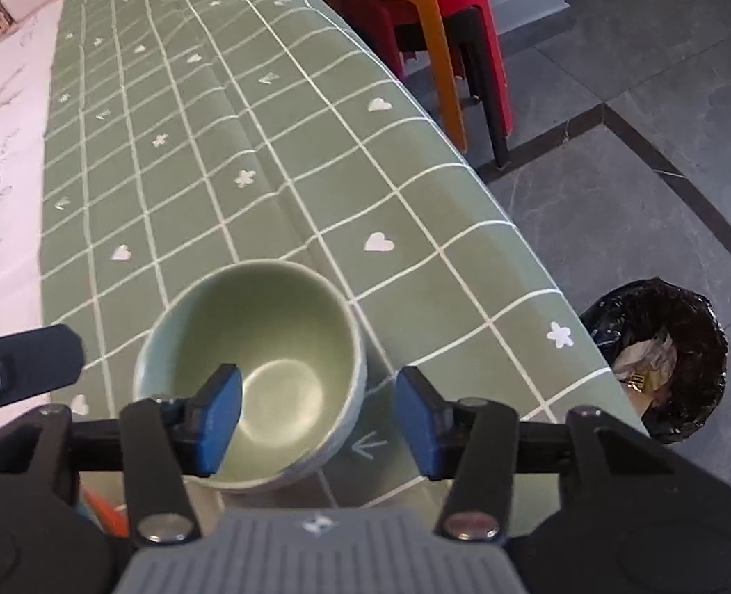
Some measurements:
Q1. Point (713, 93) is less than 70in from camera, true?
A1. yes

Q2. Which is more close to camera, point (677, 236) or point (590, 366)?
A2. point (590, 366)

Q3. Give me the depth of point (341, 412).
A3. 7.1in

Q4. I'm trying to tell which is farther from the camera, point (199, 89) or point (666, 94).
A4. point (666, 94)

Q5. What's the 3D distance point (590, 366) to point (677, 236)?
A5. 40.0in

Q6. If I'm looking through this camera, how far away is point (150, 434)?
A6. 3.2in

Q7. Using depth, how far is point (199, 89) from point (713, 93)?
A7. 57.0in

